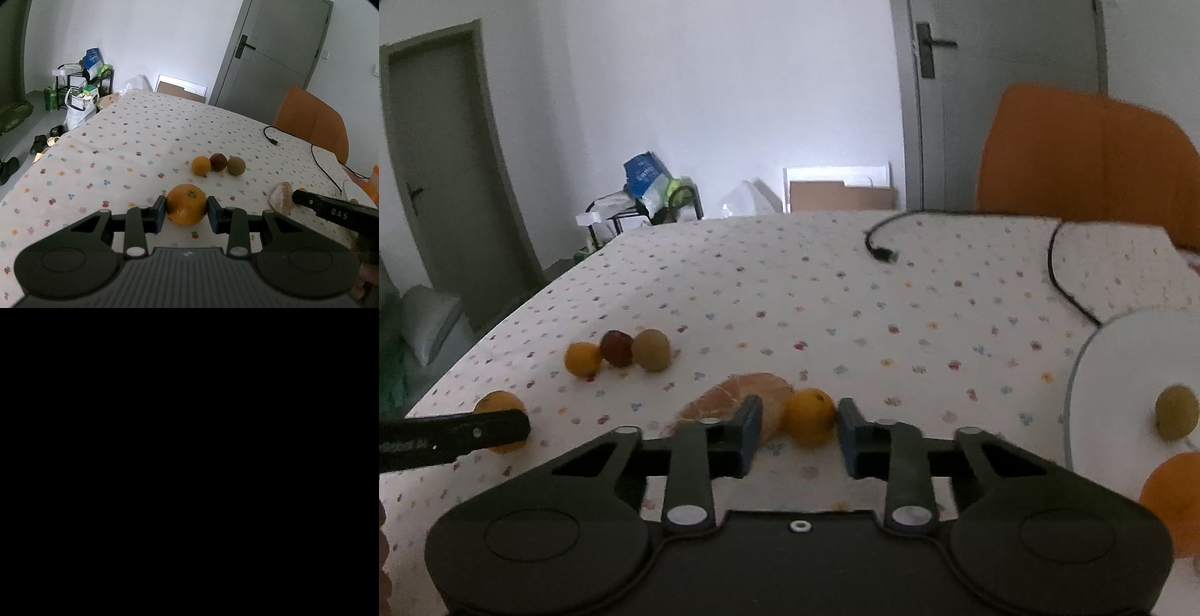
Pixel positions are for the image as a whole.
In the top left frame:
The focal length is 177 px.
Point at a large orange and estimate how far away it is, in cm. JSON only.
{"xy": [186, 204], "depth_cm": 13.8}
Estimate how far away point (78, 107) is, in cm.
129.2
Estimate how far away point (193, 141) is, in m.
0.291
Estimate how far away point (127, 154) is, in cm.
22.1
